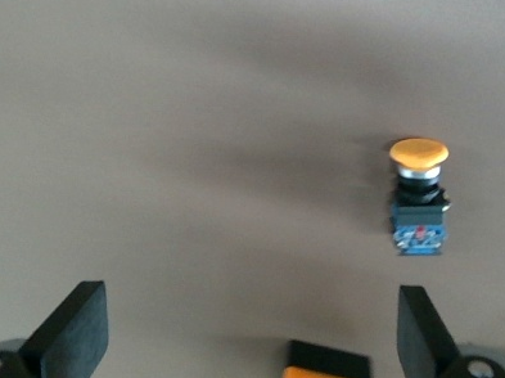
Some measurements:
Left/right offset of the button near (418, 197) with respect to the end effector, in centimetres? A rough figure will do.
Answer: 10 cm right
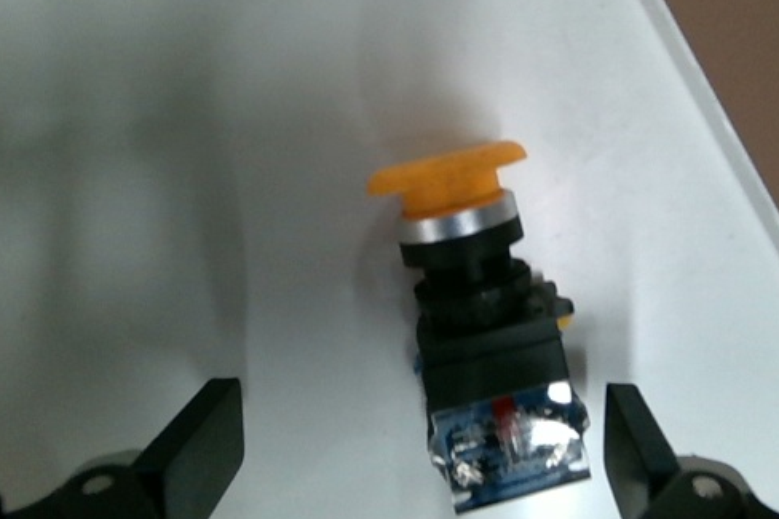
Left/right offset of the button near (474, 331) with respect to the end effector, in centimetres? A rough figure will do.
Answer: 1 cm right
